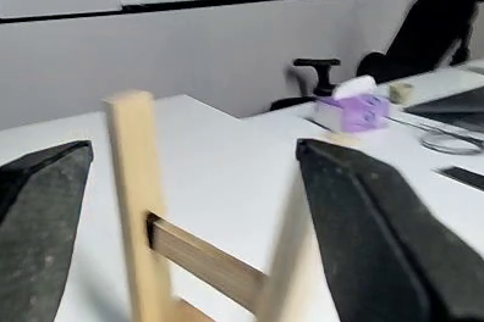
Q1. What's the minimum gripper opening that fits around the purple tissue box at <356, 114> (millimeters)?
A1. 70 millimetres

